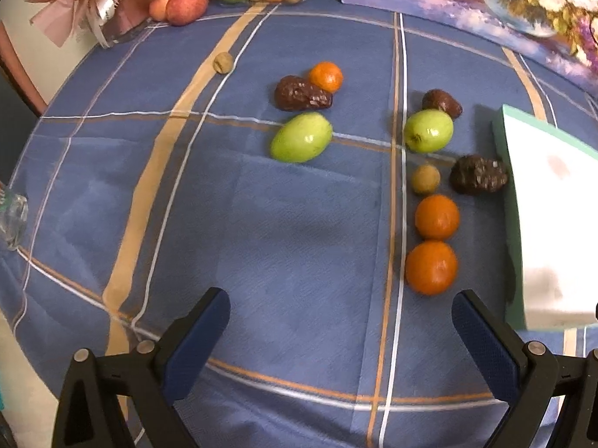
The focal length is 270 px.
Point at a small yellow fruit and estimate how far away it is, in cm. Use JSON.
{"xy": [427, 177], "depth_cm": 20.4}
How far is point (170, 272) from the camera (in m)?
0.178
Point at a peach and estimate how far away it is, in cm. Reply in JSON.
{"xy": [187, 4], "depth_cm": 27.7}
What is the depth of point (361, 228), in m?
0.204
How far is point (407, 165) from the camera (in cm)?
22.9
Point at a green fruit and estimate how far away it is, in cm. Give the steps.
Pixel: (304, 137)
Edge pixels: (280, 161), (324, 117)
Apparent size = √((324 − 280)² + (161 − 117)²) = 62 px
Actual size ≈ 4.9 cm
Distance = focal length × actual size ÷ apparent size = 270 × 4.9 ÷ 62 = 21.3 cm
